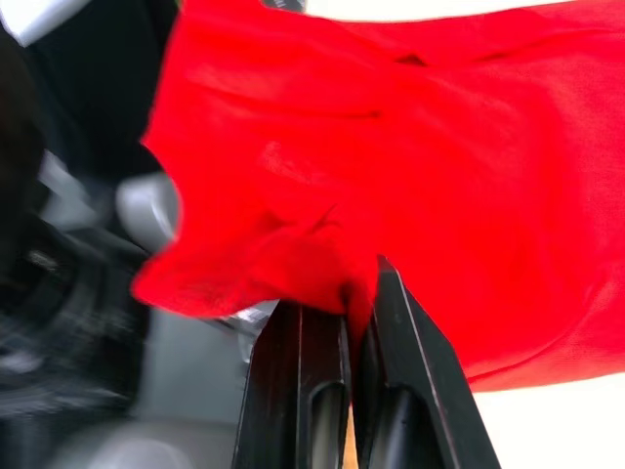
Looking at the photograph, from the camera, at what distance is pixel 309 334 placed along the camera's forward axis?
64mm

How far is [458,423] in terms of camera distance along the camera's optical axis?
5.5 centimetres

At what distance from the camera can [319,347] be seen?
0.062 m

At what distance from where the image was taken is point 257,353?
0.211ft

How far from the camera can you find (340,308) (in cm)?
6.8

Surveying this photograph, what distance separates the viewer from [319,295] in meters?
0.068

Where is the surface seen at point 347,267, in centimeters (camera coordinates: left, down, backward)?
(-0.7, 0.7, -7.3)

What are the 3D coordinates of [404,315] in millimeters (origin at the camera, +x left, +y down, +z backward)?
(-16, 15, -66)

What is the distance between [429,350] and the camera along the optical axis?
6.3 cm

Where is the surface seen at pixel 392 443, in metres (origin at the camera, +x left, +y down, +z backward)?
(-0.013, 0.034, -0.062)

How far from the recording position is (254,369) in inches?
2.44

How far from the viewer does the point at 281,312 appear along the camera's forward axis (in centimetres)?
6.8
